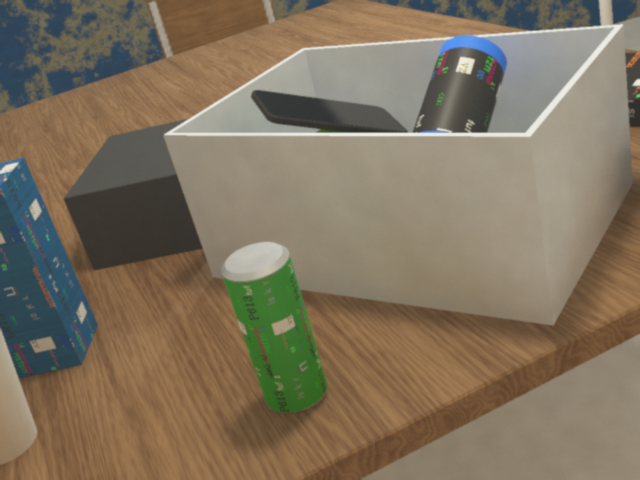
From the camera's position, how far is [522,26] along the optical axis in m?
3.890

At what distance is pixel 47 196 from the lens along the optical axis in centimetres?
123.7

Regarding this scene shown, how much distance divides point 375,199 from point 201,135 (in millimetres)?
192

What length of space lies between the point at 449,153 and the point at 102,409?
1.231 feet

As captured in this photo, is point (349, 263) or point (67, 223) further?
point (67, 223)

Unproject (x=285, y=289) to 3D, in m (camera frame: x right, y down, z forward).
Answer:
(-0.026, 0.037, 0.584)

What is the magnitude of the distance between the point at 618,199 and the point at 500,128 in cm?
15.5

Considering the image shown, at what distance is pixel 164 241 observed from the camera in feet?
3.069

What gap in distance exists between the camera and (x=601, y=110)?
0.719 m

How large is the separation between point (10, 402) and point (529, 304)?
437 mm

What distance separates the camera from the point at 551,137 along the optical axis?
0.614 metres

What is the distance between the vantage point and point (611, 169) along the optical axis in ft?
2.497

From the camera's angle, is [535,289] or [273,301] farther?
[535,289]

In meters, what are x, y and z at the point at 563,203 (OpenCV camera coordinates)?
(0.201, -0.030, 0.651)

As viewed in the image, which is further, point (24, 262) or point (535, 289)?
point (24, 262)

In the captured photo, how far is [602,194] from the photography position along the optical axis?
0.742 metres

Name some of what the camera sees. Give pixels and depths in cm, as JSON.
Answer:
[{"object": "phone", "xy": [324, 113], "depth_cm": 81.1}, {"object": "box", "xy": [132, 201], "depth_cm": 91.2}]

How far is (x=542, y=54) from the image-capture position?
0.807 meters
